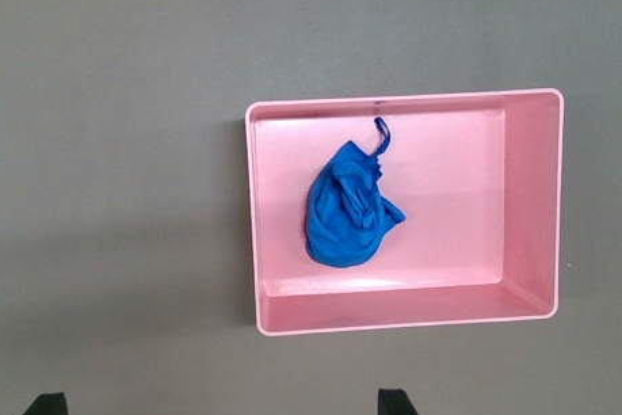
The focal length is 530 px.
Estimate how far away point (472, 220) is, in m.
0.630
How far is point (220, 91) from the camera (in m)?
0.604
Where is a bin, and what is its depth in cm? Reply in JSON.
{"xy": [403, 305], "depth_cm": 59.7}
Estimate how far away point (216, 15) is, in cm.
59.2
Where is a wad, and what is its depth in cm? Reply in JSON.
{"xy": [347, 214], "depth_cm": 58.8}
